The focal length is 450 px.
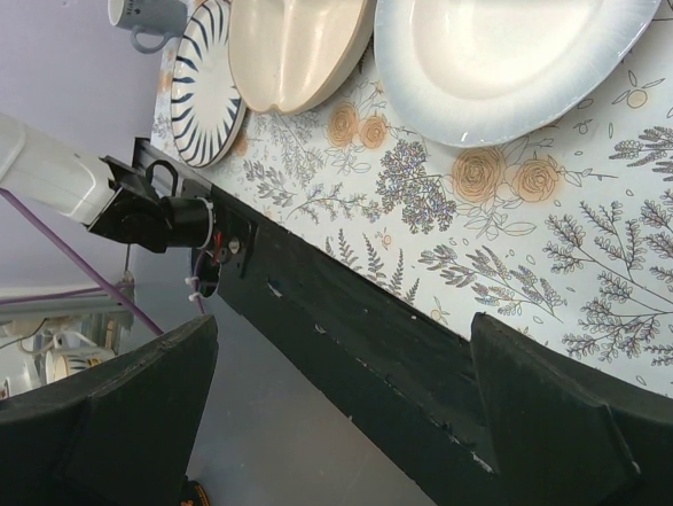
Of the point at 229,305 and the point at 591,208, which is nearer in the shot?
the point at 591,208

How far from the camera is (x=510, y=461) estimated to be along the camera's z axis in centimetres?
11.0

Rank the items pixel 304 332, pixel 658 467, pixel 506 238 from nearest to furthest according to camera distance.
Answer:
pixel 658 467
pixel 506 238
pixel 304 332

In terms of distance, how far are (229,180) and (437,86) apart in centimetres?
32.9

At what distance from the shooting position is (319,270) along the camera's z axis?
427mm

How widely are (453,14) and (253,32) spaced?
0.24 m

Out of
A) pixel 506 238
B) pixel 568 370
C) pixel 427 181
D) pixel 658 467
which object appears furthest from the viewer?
pixel 427 181

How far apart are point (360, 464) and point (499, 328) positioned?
12.05 inches

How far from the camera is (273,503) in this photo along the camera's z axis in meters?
0.48

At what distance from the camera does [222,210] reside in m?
0.55

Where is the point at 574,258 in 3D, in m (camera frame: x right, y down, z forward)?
(0.136, 0.003, 0.253)

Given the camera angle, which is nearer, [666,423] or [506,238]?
[666,423]

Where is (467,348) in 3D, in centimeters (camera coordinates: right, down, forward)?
(9.1, 6.6, 30.8)

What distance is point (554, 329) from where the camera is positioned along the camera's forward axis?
0.856 feet

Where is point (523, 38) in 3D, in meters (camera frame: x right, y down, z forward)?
(0.115, -0.132, 0.277)

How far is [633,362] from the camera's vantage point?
23.0 cm

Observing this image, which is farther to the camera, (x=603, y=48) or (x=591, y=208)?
(x=591, y=208)

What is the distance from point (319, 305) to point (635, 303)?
10.34 inches

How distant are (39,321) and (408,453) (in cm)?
80.7

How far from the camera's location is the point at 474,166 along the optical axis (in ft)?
0.99

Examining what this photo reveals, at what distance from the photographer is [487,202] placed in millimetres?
295

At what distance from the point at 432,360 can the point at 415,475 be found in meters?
0.09

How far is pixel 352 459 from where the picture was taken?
390 millimetres
